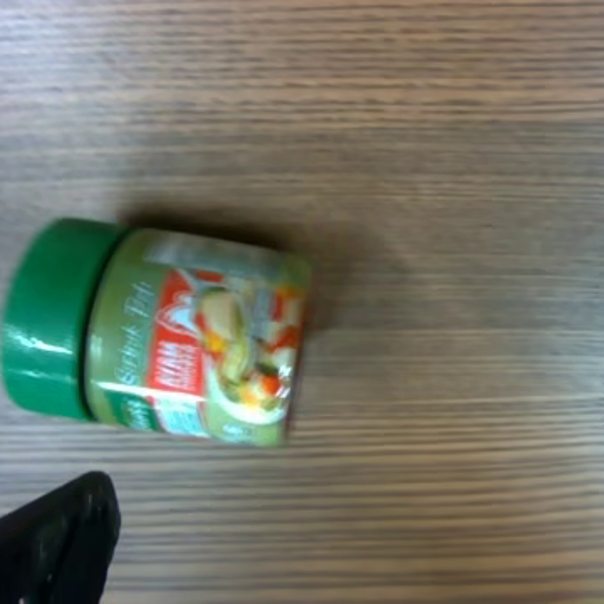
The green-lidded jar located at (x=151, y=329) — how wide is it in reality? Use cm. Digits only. 8.7
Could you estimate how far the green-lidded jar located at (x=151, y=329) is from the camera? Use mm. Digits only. 160
